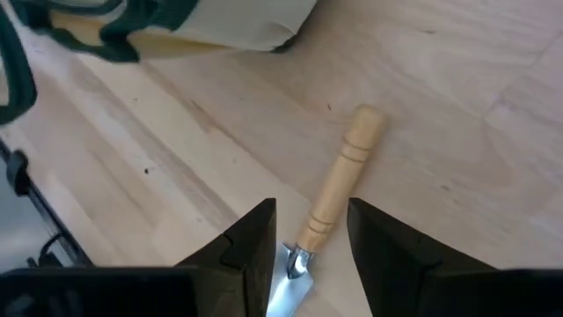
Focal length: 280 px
Say the depth of the wooden-handled trowel at pixel (x=292, y=280).
0.188 m.
Any idea how wide the wooden tool handle at pixel (x=362, y=136) is?
0.015 m.
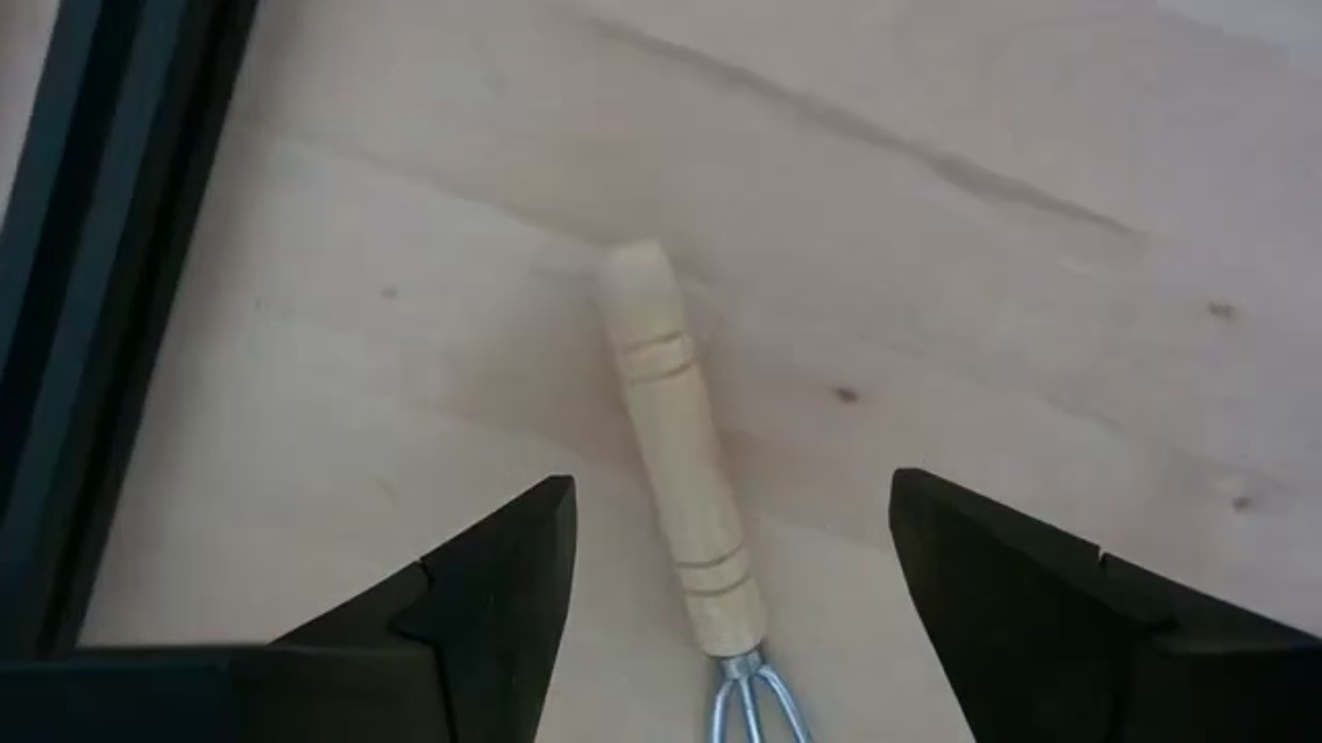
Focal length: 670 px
Say the depth of the wooden handle at pixel (x=641, y=289).
0.148 m.
Any idea how wide the wooden handle at pixel (x=641, y=289) is?
0.018 m.
